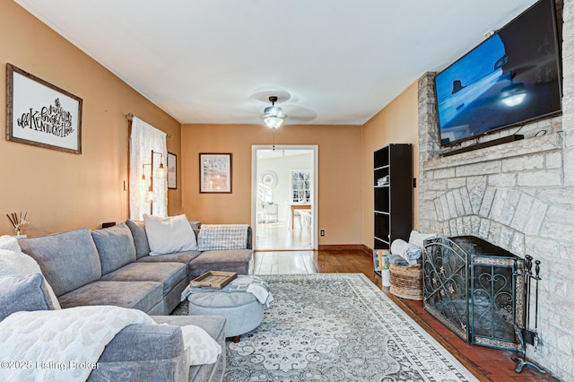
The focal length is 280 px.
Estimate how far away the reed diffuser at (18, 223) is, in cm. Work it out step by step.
Edges: (17, 212), (17, 235)
True span ~ 18.0 cm
Span in pixels = 235 - 212 = 23 px
Distance = focal length * true span / span in pixels = 280 * 18.0 / 23 = 219.1 cm
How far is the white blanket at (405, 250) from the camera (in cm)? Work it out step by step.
Edges: (390, 245), (420, 257)
True span ~ 36.0 cm
Span in pixels = sqrt((420 - 390)**2 + (257 - 245)**2) = 32 px
Distance = focal length * true span / span in pixels = 280 * 36.0 / 32 = 315.0 cm
